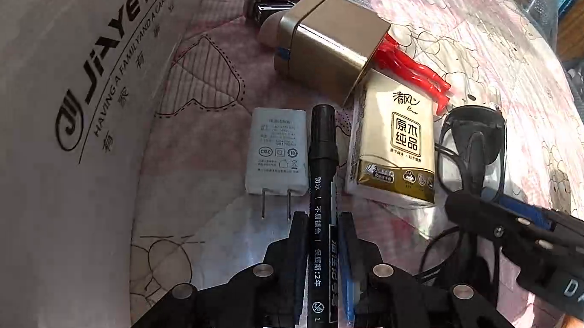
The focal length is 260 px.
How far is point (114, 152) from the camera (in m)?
0.088
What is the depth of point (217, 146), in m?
0.138
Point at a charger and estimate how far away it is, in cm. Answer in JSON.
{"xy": [277, 148], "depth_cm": 13.0}
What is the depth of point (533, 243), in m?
0.087
